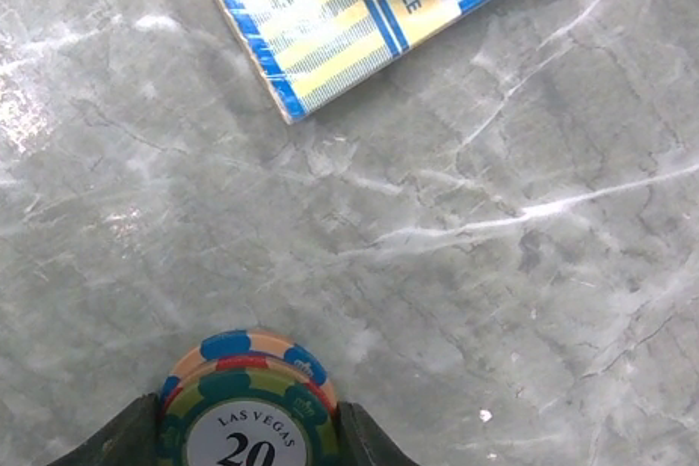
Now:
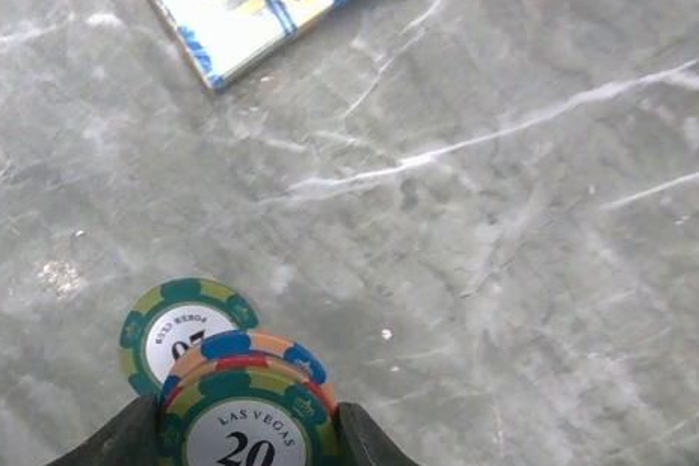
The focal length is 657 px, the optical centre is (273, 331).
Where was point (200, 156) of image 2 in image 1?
[269, 195]
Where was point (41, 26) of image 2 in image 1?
[79, 30]
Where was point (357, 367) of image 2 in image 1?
[445, 451]
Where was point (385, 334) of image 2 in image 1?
[484, 415]
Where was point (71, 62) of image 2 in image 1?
[115, 76]
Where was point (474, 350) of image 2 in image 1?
[593, 439]
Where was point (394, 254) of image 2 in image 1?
[504, 322]
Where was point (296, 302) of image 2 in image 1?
[378, 373]
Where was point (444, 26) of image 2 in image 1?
[599, 37]
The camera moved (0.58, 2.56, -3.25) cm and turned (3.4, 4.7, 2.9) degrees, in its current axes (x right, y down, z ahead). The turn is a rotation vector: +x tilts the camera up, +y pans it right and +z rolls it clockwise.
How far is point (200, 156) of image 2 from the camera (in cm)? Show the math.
Same point in image 1: (269, 195)
Lens distortion: small
With the camera's turn undone = (269, 195) rotated by (-3.4, -4.7, -2.9) degrees = (209, 236)
Disparity in y = 236 - 156 = 80 px
Pixels from centre = 236 - 331 = -95 px
Depth = (focal length × move down - pixels from centre × move ahead) / disparity = (657 × 2.56 - (-95) × (-3.25)) / 80 = (1681.92 - 308.75) / 80 = 1373.17 / 80 = 17.2 cm
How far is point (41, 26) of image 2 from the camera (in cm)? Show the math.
Same point in image 1: (79, 30)
Lens distortion: small
With the camera's turn undone = (79, 30) rotated by (-3.4, -4.7, -2.9) degrees = (10, 80)
Disparity in y = 80 - 26 = 54 px
Pixels from centre = 80 - 331 = -251 px
Depth = (focal length × move down - pixels from centre × move ahead) / disparity = (657 × 2.56 - (-251) × (-3.25)) / 54 = (1681.92 - 815.75) / 54 = 866.17 / 54 = 16.0 cm
